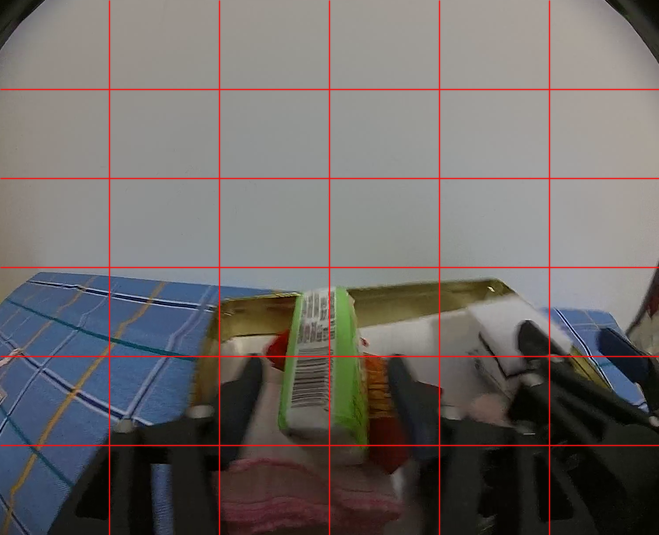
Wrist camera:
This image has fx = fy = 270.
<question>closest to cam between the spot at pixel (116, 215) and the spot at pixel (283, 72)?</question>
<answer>The spot at pixel (283, 72).</answer>
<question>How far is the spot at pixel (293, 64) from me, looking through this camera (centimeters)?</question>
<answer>19.2 centimetres.</answer>
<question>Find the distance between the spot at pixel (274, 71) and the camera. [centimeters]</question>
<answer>19.6 centimetres.</answer>
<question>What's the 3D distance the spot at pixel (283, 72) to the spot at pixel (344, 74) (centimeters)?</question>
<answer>5.5 centimetres.</answer>
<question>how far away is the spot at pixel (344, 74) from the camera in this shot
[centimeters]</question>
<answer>19.4 centimetres.</answer>
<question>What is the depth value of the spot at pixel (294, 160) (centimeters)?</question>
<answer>23.3 centimetres.</answer>
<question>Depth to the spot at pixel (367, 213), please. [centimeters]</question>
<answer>24.9 centimetres.</answer>
